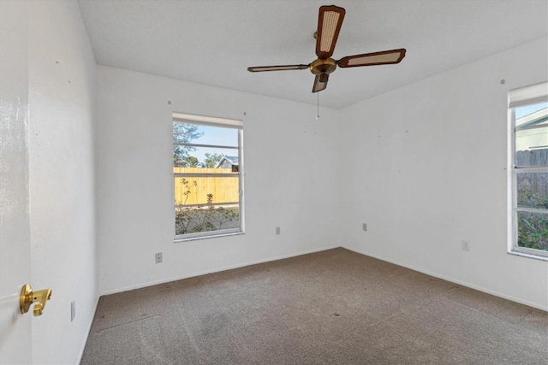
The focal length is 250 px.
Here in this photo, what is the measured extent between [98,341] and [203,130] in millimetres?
2618

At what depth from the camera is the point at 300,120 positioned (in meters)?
4.33

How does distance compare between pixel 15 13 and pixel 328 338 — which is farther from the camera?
pixel 328 338

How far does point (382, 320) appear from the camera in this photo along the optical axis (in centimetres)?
228

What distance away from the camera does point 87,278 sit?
219 centimetres

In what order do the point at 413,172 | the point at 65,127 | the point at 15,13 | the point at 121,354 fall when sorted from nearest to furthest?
the point at 15,13
the point at 65,127
the point at 121,354
the point at 413,172

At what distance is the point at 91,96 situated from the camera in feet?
8.18

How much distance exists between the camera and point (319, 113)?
457cm

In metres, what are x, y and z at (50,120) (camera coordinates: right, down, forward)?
(-1.17, -0.33, 1.32)

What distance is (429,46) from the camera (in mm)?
2580

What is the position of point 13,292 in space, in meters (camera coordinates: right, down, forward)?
(-0.60, 0.26, 0.58)

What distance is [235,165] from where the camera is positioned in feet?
12.6

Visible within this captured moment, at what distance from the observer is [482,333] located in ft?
6.84

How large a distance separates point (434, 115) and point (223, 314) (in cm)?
348

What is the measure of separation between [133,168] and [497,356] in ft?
12.5

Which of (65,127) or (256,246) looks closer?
(65,127)

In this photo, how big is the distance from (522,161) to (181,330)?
150 inches

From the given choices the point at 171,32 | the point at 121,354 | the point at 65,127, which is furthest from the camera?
the point at 171,32

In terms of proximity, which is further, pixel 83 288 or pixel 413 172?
pixel 413 172

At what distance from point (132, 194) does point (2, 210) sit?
9.00 feet

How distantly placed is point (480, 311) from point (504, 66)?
255 cm

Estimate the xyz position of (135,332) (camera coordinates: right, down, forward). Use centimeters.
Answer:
(-118, 128, 216)

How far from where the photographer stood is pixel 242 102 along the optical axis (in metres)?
3.79
